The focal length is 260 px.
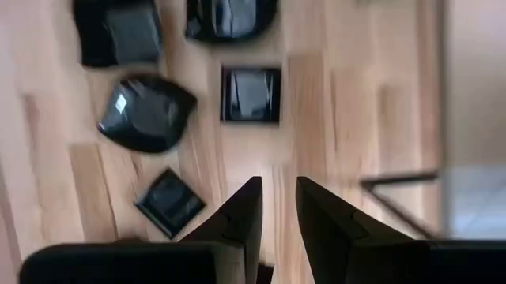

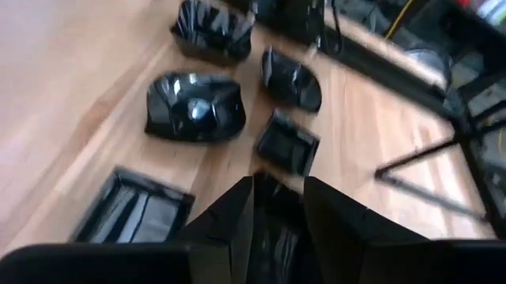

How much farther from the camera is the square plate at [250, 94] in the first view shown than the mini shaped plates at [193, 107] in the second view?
0.05 m
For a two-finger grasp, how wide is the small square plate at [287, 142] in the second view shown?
0.06 m
